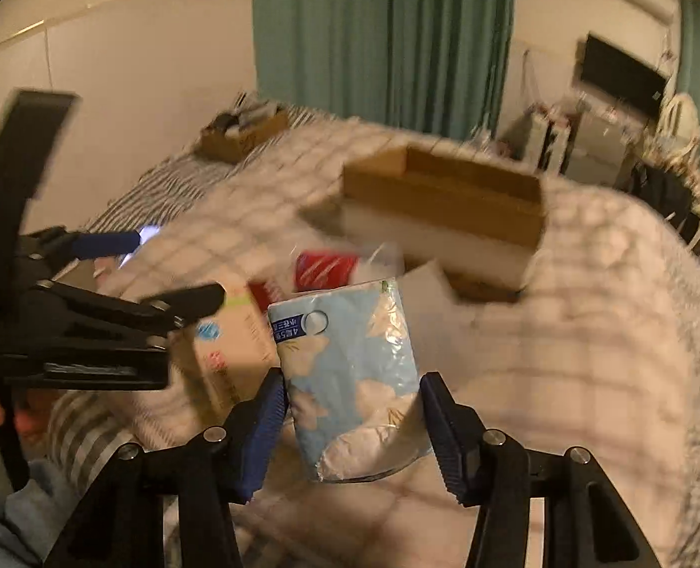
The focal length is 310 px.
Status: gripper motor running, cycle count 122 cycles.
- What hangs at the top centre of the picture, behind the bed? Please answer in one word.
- Curtain
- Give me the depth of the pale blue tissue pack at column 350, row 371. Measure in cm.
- 10.2 cm
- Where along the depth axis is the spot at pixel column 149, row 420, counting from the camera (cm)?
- 14.0 cm
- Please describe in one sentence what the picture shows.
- A black gripper holds a light blue packet with a floral design above a bed with a plaid cover, on which an open cardboard box and several other items rest.
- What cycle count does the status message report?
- 122 cycles
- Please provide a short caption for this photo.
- Gripper holding a floral packet
